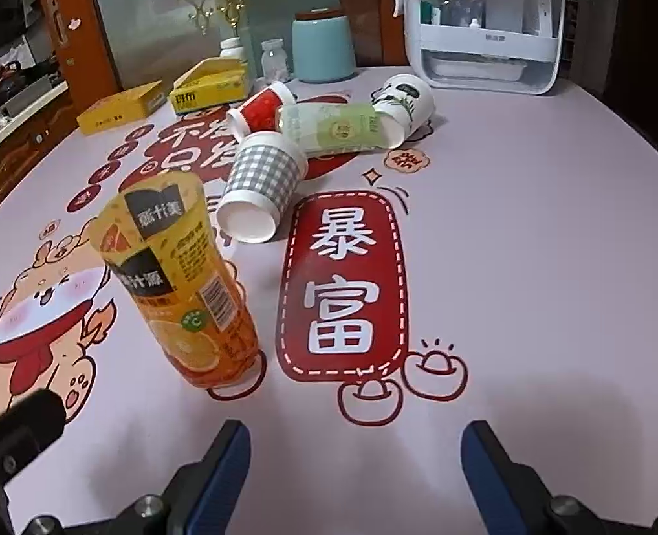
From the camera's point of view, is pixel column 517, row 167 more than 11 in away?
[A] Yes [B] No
[A]
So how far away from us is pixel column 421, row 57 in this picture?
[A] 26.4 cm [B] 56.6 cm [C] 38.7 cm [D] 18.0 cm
[B]
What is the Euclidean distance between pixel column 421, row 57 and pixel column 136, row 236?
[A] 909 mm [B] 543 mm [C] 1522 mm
[B]
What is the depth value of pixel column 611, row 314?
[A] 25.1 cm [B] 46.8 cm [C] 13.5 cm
[A]
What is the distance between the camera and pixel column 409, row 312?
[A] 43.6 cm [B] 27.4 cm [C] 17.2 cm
[B]
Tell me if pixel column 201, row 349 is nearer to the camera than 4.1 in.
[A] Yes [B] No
[B]
